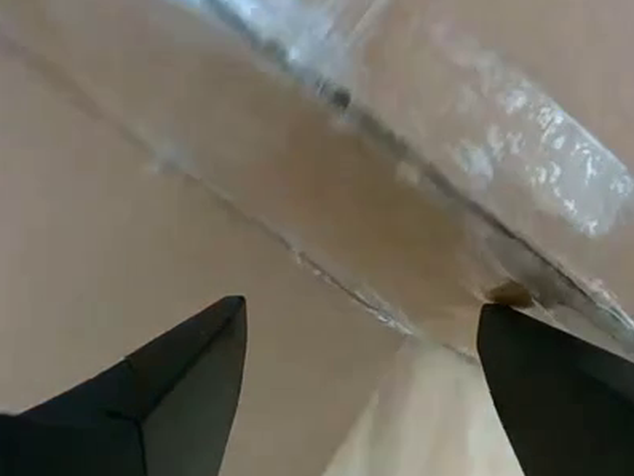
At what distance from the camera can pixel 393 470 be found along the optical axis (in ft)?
0.585

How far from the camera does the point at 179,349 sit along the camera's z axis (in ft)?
0.260

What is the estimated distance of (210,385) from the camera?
0.269ft

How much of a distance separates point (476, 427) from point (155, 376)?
14.9 cm

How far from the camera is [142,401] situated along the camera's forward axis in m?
0.063

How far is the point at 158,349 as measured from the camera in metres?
0.079

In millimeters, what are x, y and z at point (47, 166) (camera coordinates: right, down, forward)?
(-88, -23, 166)

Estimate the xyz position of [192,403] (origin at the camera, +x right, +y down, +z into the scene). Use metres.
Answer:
(-0.018, 0.024, 0.075)

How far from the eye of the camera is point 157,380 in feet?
0.225

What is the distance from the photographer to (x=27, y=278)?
16.1 centimetres

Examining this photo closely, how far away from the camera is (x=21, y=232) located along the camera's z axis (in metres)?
0.163

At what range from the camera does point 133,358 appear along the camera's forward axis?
7.6 centimetres

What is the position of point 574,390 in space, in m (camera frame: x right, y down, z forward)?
(0.036, 0.021, 0.073)
